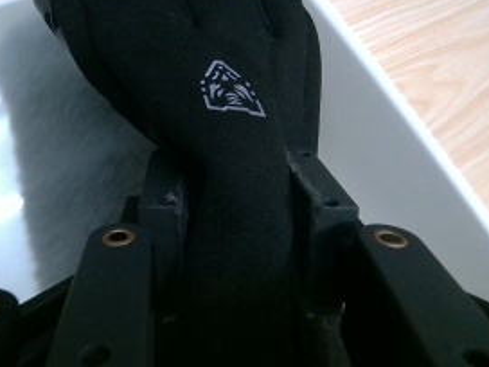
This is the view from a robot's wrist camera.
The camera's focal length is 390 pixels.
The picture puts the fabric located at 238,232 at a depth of 8.1 cm.
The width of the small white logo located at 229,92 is 1.3 cm.
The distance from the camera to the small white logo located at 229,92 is 9.2 cm.
